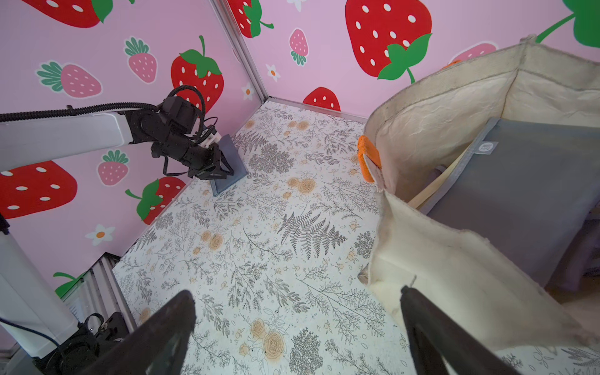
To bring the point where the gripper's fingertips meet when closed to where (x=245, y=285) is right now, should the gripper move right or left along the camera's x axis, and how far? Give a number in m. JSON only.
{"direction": "left", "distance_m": 0.109}

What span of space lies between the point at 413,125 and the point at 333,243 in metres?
0.249

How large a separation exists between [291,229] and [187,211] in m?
0.344

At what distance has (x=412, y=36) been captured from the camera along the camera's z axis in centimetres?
40.6

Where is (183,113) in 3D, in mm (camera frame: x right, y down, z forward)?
(-225, -131, 419)

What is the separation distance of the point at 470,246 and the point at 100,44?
0.749 m

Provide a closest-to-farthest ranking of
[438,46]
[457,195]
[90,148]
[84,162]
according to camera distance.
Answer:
[457,195] < [90,148] < [438,46] < [84,162]

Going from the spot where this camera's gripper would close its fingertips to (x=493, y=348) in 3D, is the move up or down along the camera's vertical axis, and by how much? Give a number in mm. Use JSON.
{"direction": "down", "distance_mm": 80}

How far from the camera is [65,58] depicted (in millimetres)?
450

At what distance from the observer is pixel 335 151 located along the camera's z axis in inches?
22.29

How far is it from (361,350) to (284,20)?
0.701 metres

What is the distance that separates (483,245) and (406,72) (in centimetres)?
42.7

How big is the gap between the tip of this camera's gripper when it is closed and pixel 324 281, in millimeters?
333

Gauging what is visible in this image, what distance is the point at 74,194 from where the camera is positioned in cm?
53.4

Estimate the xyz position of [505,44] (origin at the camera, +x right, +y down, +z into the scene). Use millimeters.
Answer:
(334, -207, 335)

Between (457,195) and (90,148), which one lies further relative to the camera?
(90,148)

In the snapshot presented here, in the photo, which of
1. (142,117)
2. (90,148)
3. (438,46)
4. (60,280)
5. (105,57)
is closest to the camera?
(90,148)

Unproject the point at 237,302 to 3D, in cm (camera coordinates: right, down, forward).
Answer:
(-12.2, 22.7, 43.2)

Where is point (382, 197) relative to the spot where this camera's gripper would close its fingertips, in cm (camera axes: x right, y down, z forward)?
(7.9, -3.9, 9.9)

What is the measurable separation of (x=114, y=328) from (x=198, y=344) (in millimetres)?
218

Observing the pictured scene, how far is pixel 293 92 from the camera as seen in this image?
744 millimetres

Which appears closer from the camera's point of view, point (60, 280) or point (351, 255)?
point (351, 255)

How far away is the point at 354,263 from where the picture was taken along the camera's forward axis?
0.400 metres

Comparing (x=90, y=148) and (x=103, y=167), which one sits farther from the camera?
(x=103, y=167)

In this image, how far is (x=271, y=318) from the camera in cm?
39.5

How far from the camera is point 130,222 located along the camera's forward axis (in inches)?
25.83

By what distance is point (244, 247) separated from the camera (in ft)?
1.627
